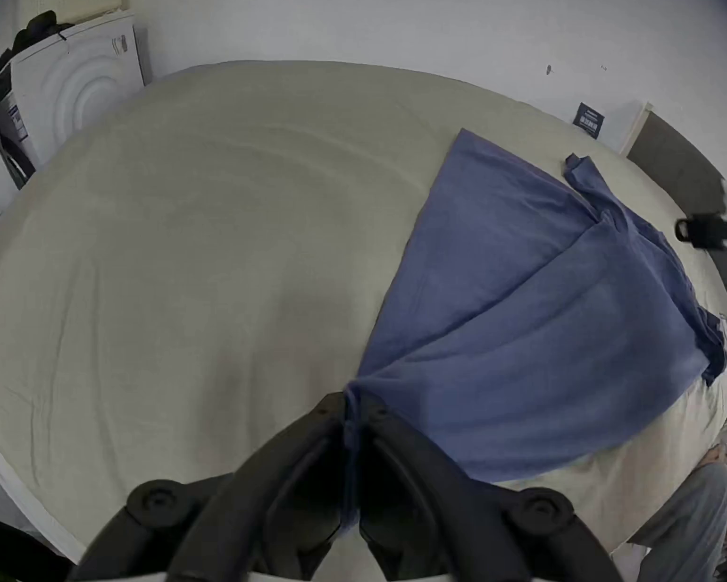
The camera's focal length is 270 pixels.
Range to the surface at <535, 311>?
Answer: 17 cm
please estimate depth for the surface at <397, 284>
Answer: 17 cm
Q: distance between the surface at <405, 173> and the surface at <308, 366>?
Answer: 20 cm
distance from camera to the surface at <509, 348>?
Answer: 15 cm
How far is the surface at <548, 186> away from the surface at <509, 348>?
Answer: 24 cm
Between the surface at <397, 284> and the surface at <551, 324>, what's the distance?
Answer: 12 cm
